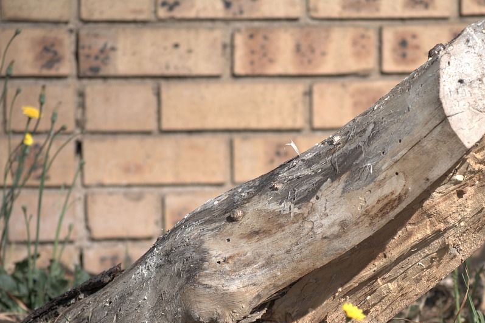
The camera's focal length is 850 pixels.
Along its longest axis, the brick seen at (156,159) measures 0.23 m.
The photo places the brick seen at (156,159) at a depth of 1.40 m.
